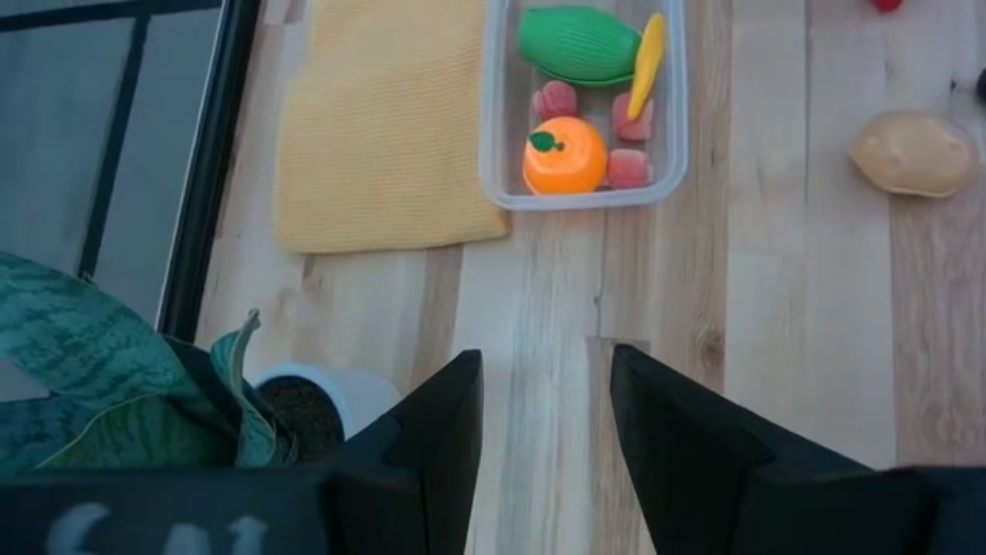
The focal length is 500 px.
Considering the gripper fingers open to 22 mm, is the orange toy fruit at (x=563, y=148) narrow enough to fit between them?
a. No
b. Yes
a.
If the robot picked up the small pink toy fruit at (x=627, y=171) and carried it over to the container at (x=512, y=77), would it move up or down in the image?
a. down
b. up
b.
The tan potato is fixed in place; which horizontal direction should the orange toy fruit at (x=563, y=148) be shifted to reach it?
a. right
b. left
a.
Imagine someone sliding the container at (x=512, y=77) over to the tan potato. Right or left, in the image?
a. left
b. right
b.
